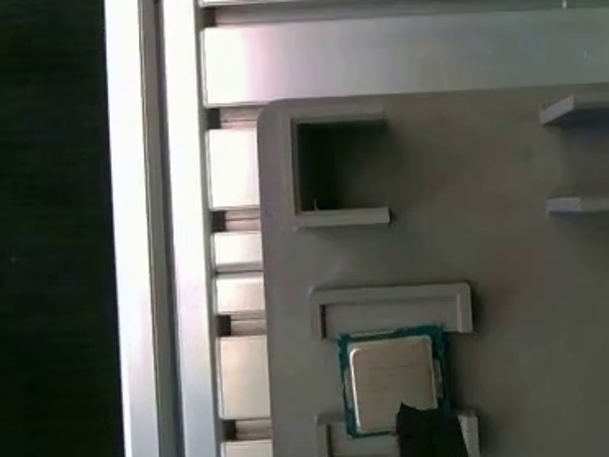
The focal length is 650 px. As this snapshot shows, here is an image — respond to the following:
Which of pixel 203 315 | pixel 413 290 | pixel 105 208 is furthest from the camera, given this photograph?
pixel 105 208

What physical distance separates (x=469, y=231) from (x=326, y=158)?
0.060 metres

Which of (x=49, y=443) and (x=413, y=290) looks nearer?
(x=413, y=290)

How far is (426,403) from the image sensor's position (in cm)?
22.9

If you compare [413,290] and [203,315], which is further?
[203,315]

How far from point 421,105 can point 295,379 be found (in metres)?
0.113

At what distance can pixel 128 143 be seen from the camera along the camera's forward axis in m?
0.258

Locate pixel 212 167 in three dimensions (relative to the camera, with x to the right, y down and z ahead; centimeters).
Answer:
(-3.5, -2.4, 25.5)

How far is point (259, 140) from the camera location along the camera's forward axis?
249 mm

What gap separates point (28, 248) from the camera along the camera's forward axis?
115.8 centimetres

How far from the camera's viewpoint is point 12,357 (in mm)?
1166

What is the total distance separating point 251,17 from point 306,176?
78 millimetres

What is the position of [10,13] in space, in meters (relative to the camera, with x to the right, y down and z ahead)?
(-0.503, -0.370, 1.153)

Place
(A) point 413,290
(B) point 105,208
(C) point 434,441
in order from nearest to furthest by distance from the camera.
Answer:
(C) point 434,441
(A) point 413,290
(B) point 105,208

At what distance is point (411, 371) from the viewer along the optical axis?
229 millimetres

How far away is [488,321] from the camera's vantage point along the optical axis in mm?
239

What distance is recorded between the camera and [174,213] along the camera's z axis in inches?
10.14

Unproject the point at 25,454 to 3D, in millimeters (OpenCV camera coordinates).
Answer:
(-458, 372, 1168)

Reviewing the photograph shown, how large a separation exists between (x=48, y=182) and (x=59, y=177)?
2.1 centimetres

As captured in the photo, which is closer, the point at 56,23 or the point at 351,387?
the point at 351,387

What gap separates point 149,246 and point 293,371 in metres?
0.073

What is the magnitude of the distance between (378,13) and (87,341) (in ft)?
3.341

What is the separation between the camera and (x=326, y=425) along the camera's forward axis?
0.237 metres
